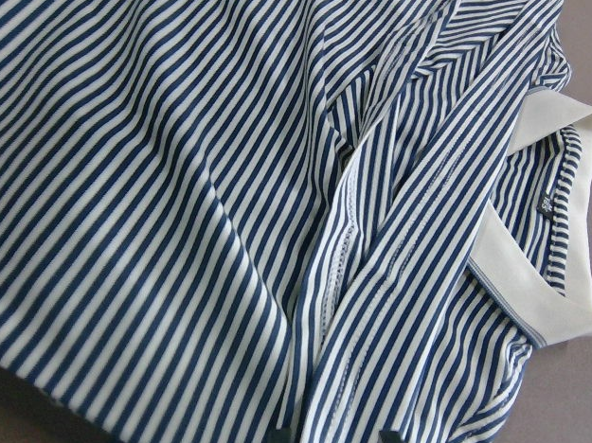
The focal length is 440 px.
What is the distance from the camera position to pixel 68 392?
0.154m

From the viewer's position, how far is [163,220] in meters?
0.186

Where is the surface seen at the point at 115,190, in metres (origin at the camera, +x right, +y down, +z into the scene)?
(-0.075, -0.013, 0.182)

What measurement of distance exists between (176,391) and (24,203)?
3.68 inches

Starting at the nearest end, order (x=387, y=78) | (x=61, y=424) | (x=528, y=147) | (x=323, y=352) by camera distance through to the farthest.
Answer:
(x=61, y=424) → (x=323, y=352) → (x=387, y=78) → (x=528, y=147)

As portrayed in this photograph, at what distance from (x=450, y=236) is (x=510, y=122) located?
10.5 cm

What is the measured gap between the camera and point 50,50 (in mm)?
201

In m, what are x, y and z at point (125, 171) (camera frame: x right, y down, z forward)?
(-0.073, -0.021, 0.188)

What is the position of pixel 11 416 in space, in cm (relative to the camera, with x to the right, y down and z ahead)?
(-9.7, 6.6, 15.0)

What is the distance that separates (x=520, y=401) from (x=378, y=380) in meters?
0.087

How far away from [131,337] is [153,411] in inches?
1.09

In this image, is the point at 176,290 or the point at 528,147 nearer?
the point at 176,290

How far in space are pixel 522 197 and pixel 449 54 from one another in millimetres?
109

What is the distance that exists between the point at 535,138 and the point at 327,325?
0.202 meters

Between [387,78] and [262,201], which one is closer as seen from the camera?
[262,201]

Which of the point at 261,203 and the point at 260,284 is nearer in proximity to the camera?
the point at 260,284

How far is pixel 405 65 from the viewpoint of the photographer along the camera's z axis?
26.2 cm

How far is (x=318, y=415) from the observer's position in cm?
17.2

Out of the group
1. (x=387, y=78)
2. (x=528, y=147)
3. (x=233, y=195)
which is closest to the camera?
(x=233, y=195)

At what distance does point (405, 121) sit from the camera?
261 mm

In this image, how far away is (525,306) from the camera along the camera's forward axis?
0.749 ft

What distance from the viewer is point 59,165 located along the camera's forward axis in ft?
0.585

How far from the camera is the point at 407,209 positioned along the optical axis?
0.231m
